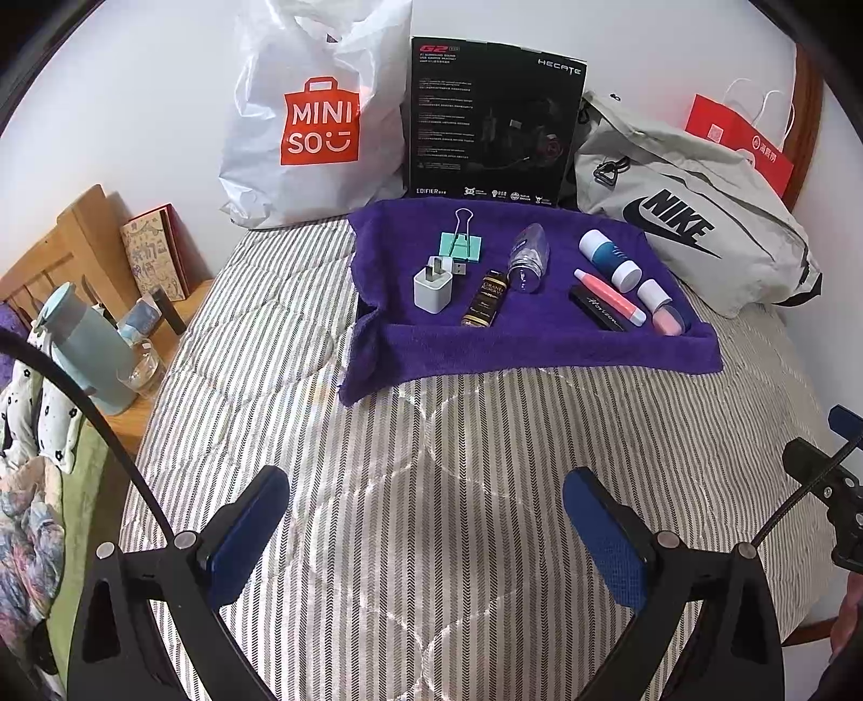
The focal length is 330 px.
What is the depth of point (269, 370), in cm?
25.1
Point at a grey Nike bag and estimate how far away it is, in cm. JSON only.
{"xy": [642, 176], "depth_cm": 30.5}
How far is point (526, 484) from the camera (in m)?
0.202
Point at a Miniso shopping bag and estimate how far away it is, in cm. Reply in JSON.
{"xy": [316, 142], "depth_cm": 27.3}
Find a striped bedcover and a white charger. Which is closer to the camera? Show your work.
Striped bedcover: at (426, 565), depth ≈ 17.2 cm
White charger: at (432, 283), depth ≈ 26.3 cm
Depths: 17.2 < 26.3
Answer: striped bedcover
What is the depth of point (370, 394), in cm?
23.9
